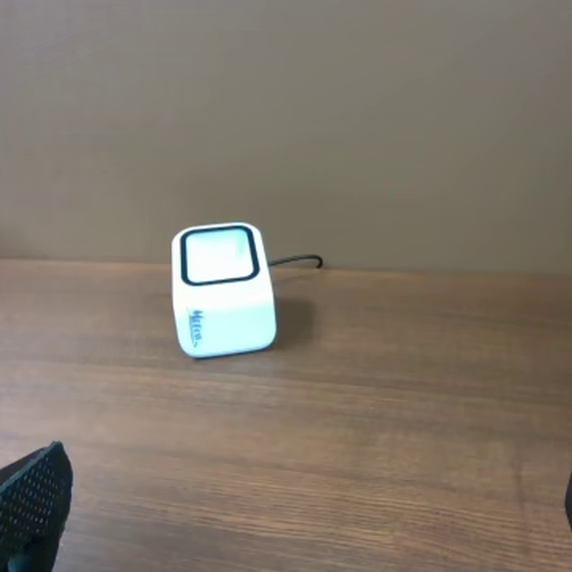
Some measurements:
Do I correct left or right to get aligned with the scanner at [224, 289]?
Should be left.

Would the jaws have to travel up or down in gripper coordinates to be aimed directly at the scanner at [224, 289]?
The gripper should go down.

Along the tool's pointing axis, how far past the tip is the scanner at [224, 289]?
I'd say 34.0 cm.

